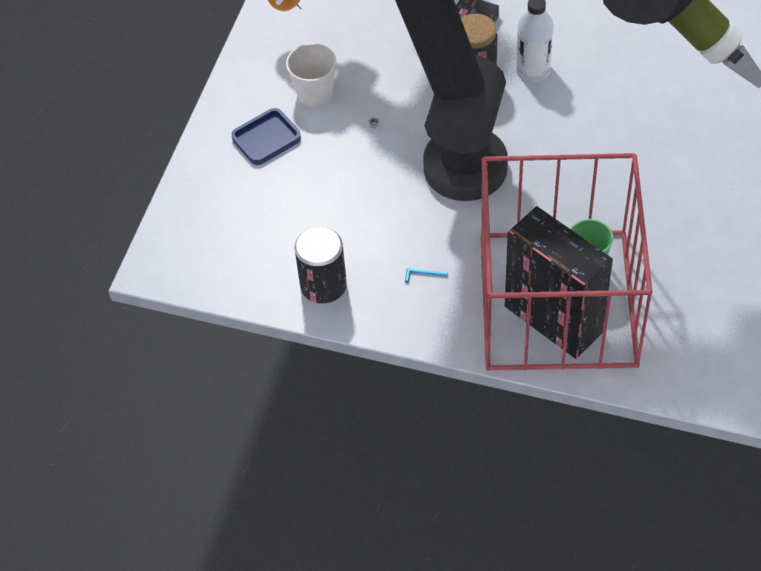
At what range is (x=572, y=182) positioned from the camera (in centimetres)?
256.8

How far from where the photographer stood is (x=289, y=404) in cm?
318.0

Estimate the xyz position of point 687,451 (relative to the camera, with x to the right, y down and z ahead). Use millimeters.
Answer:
(605, 327, 3080)

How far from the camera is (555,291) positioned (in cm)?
228.3

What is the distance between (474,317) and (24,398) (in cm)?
119.4

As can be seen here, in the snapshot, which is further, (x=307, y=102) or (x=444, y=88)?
(x=307, y=102)

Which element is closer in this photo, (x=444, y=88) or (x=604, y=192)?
(x=444, y=88)

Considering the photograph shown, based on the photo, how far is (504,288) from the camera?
8.052 ft

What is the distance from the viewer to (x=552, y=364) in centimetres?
236.0

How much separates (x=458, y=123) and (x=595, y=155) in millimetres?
222

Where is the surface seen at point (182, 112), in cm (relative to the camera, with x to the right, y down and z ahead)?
(-46.1, -40.2, 364.2)

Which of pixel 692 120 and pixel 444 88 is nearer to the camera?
pixel 444 88

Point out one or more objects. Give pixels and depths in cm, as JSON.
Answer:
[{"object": "hex key", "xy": [423, 272], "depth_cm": 247.2}, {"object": "box", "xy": [557, 269], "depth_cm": 223.9}]

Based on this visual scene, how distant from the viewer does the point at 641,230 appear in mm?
2257

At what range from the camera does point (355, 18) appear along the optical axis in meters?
2.801

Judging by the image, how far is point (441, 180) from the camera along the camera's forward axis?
8.325 ft

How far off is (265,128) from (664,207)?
68.1 centimetres

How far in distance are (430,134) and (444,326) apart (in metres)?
0.303
